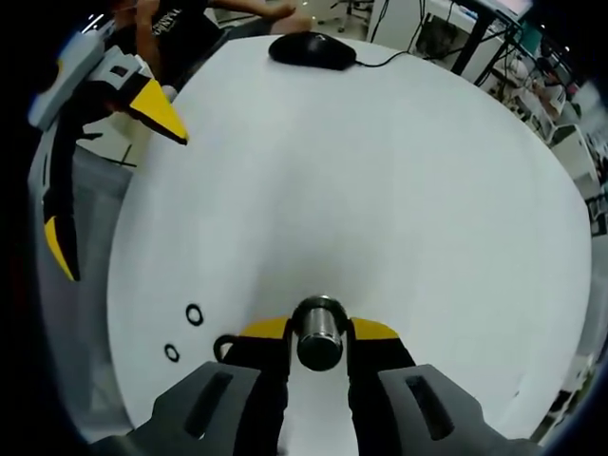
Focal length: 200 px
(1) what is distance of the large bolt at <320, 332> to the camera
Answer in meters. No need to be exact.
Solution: about 0.07m
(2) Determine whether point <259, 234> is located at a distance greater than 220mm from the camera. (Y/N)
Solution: N
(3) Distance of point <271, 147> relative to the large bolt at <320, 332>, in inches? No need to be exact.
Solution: about 6in
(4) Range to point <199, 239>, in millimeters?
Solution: about 147mm
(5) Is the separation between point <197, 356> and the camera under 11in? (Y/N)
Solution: Y
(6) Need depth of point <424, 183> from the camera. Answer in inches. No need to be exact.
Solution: about 6in
